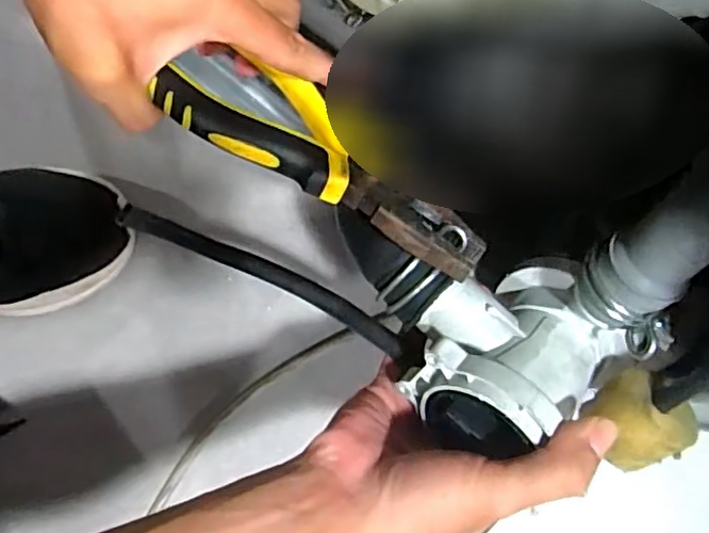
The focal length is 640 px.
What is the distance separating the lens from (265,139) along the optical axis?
0.270 metres

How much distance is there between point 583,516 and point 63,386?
0.380 meters

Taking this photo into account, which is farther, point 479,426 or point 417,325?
point 417,325

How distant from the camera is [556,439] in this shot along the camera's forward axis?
0.804 feet

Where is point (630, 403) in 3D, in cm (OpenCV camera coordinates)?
(11.6, 5.8, 26.9)

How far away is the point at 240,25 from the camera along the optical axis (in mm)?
265

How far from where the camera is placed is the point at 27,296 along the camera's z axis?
44.0 cm

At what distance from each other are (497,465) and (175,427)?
28.1cm

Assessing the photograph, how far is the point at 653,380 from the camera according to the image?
279 millimetres

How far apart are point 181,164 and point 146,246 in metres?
0.071

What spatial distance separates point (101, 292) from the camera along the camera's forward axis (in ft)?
1.536

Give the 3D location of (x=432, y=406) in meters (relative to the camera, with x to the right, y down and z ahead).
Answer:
(0.035, 0.063, 0.288)

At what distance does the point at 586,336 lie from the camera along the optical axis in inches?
11.30

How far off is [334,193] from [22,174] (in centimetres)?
29.3

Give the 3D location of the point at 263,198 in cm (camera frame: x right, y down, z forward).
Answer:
(-6.9, -5.1, 48.5)

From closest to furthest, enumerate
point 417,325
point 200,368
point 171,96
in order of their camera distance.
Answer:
point 171,96 < point 417,325 < point 200,368

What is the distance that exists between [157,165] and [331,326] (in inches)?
7.25

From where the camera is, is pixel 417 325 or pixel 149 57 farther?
pixel 417 325

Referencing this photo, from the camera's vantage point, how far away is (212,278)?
46.4cm

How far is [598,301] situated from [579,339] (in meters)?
0.028

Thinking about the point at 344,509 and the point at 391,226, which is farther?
the point at 391,226

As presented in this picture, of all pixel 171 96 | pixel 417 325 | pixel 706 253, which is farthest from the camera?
pixel 417 325

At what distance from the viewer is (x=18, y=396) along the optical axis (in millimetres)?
460
